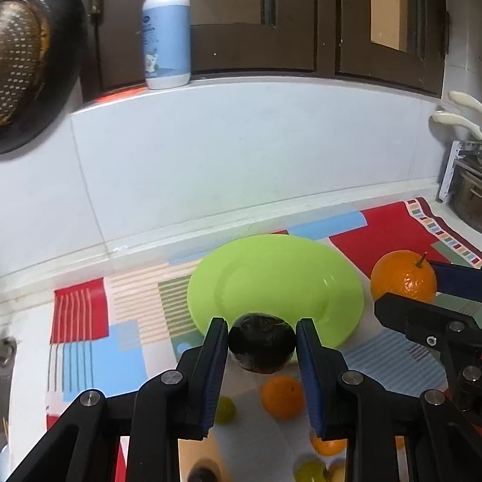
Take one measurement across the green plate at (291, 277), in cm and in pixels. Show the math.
Real size ≈ 21.8 cm
Edges: (190, 278), (363, 296)
Size in pixels = √((363 - 190)² + (296 - 278)²) = 174 px
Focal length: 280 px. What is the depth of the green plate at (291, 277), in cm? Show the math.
Depth = focal length · real size / size in pixels = 280 · 21.8 / 174 = 35.1 cm
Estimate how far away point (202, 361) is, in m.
0.087
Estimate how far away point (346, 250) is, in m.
0.422
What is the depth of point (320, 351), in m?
0.094
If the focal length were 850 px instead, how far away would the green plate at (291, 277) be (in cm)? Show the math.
Depth = focal length · real size / size in pixels = 850 · 21.8 / 174 = 106.5 cm
